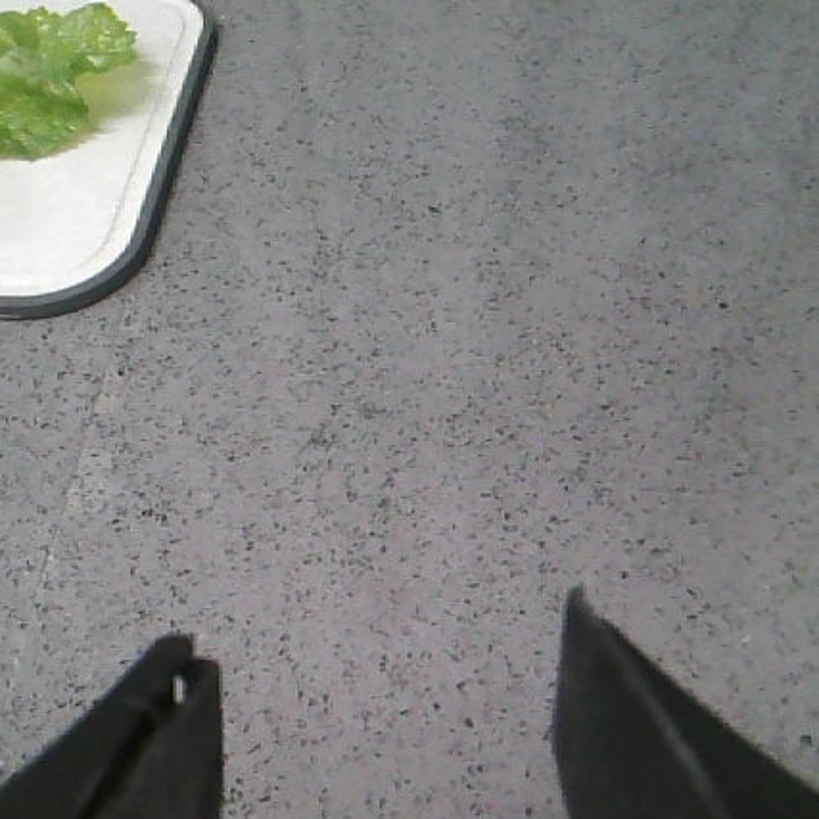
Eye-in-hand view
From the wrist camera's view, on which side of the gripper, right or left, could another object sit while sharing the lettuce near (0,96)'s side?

Left

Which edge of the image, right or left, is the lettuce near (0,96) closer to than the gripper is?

Left

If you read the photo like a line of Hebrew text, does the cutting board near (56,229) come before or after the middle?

After

